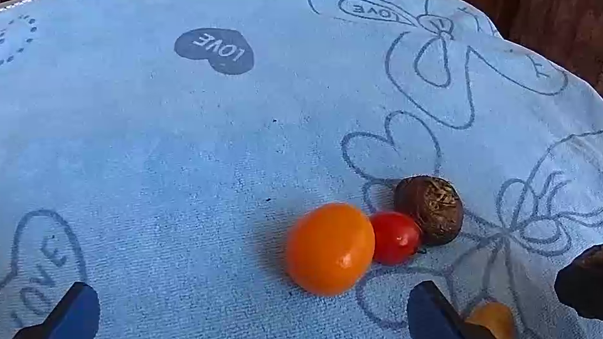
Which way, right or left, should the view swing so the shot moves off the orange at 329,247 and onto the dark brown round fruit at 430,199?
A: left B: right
B
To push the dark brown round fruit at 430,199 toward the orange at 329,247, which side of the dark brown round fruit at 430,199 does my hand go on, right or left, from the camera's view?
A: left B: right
B
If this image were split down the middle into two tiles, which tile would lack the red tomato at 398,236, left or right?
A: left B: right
A
